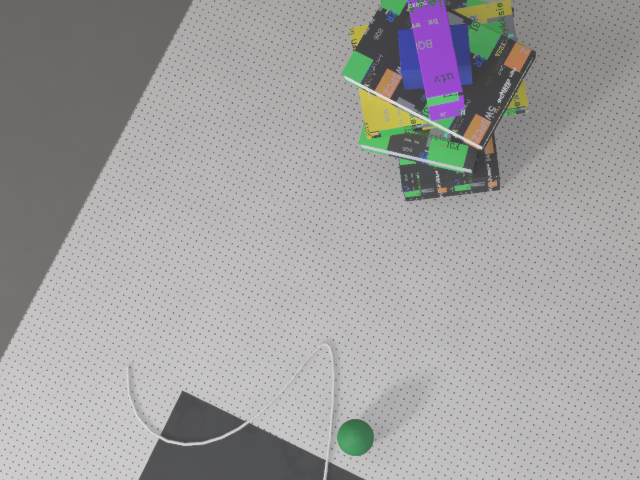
Query: Give the depth of the ball at column 355, row 437 relative to the camera. In centimetres, please. Roughly is fine.
Result: Approx. 176 cm.
Query: Give me the depth of pixel column 421, row 136. In centimetres, please. Roughly is fine.
Result: Approx. 175 cm.
Query: Please compute the straight-line distance between pixel column 104, row 273 and the ball at column 355, row 437. In centimetres, please. Roughly is fine.
Result: Approx. 37 cm.
Query: Can you measure pixel column 329, row 434 to pixel column 510, row 27 (centimetres)? Roughly is fine.
Result: Approx. 51 cm.
Query: How far off is pixel column 173, row 114 from whoever took this picture (centimetres)? Roughly is fine.
Result: Approx. 190 cm.
Query: Camera-to-pixel column 442, row 295 range (centimetres)? Roughly is fine.
Result: Approx. 182 cm.
